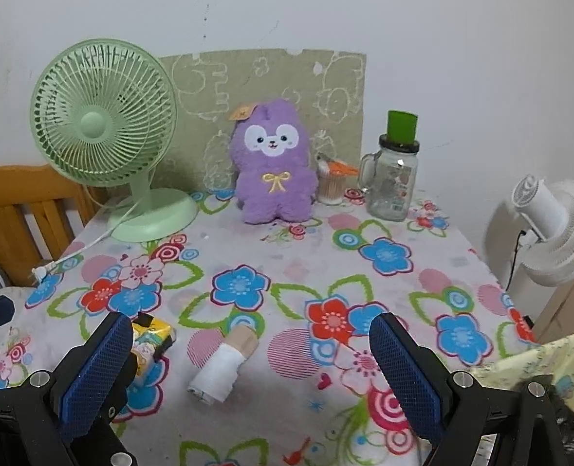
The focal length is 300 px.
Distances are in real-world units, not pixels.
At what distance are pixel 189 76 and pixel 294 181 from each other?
0.286 metres

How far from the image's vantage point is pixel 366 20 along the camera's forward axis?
1.487 feet

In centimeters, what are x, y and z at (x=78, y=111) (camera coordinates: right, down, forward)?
(-25.8, -15.6, 28.8)

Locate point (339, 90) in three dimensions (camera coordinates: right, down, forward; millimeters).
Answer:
(107, -273, 529)

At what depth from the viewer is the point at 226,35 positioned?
1.487ft

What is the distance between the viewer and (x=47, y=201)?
54.5 centimetres

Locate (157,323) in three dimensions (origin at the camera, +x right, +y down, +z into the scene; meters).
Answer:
(-0.135, 0.097, 0.287)

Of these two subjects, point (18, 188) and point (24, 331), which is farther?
point (18, 188)

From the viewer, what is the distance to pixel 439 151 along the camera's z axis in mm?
607

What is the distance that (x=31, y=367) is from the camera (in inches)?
8.92

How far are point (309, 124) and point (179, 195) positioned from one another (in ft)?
0.945

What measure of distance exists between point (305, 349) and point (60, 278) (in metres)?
0.371

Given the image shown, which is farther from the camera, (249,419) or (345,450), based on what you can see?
(249,419)

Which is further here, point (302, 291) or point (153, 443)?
point (302, 291)

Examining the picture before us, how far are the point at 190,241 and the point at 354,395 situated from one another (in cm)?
33.3

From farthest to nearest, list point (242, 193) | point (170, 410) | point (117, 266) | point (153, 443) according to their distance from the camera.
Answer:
point (242, 193)
point (117, 266)
point (170, 410)
point (153, 443)

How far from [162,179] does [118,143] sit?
10.59 inches

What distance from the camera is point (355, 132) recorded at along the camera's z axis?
578 mm

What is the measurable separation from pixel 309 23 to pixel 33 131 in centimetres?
49.6

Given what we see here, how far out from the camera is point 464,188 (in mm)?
662

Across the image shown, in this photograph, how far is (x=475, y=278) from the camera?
0.388 metres

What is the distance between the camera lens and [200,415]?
227 mm

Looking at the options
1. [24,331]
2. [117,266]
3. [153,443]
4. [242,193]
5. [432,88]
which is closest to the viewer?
[153,443]
